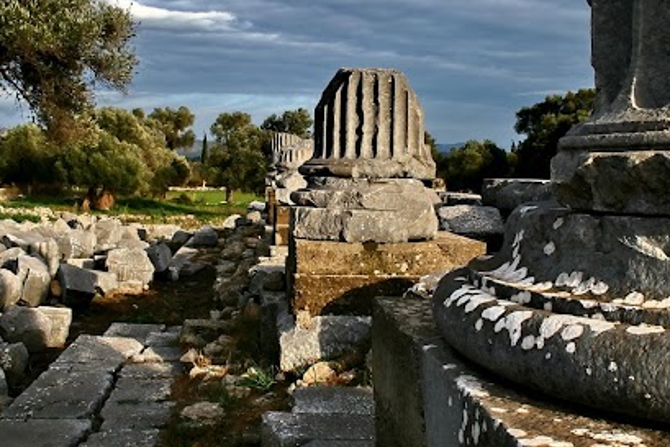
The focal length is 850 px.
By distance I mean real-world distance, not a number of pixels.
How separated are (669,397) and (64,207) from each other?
3333 centimetres

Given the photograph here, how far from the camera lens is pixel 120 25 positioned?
19.3m

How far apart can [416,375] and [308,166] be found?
17.3ft

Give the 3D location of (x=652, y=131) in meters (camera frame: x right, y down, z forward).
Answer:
(0.71, -0.21, 1.92)

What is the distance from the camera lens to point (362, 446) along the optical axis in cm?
402

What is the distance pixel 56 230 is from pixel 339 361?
41.9ft

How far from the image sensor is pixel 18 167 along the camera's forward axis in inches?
1556

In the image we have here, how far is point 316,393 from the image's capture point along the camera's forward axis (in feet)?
16.2

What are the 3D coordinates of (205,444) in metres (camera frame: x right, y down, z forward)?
(-0.76, 1.29, 5.05)

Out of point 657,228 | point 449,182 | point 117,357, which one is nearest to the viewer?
point 657,228

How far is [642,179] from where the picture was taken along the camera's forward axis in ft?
5.98

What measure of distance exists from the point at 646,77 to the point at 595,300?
0.59 m

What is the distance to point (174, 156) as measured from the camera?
158 feet

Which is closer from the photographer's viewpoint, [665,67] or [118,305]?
[665,67]

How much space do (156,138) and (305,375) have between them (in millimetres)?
39931

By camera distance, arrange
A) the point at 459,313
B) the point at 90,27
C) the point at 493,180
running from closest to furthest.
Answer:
the point at 459,313 → the point at 493,180 → the point at 90,27

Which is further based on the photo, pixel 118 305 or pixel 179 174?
pixel 179 174

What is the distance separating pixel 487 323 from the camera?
6.66 ft

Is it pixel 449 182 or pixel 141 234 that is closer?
pixel 141 234

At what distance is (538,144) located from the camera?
32.5 meters

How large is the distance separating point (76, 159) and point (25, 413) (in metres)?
30.3

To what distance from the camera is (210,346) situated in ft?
23.8

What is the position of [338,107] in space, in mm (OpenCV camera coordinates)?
(28, -1034, 7514)
